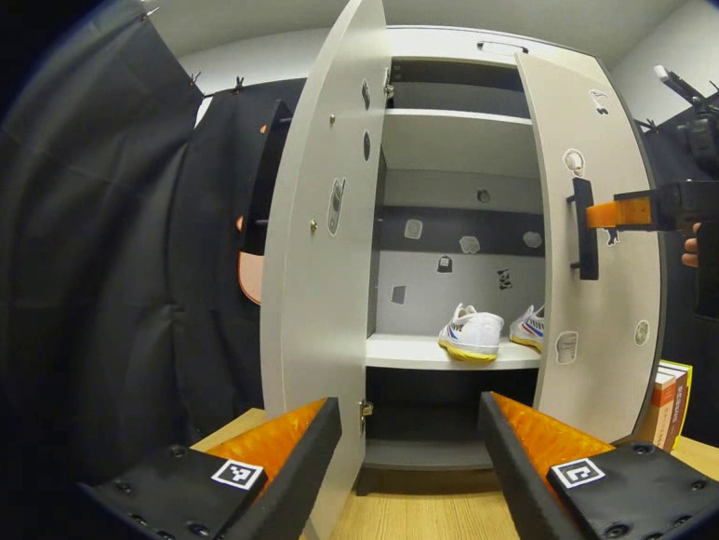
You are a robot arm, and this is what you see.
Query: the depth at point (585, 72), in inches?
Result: 13.7 inches
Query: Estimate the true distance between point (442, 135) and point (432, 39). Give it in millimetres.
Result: 296 millimetres
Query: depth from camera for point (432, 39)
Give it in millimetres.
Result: 449 millimetres
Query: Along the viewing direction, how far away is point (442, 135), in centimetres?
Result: 47.4 centimetres
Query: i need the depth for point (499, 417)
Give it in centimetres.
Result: 11.2 centimetres
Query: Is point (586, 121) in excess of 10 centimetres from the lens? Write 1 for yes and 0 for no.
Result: 1
